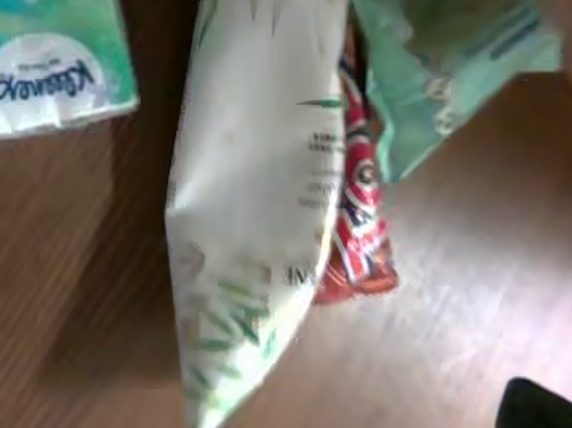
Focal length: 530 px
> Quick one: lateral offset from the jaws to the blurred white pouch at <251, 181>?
4 mm right.
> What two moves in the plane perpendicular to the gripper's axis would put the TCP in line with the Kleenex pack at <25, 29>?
63 mm left and 57 mm up.
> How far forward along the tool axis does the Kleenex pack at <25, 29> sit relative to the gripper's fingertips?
87 mm.
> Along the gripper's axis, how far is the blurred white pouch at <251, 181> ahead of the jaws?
96 mm.
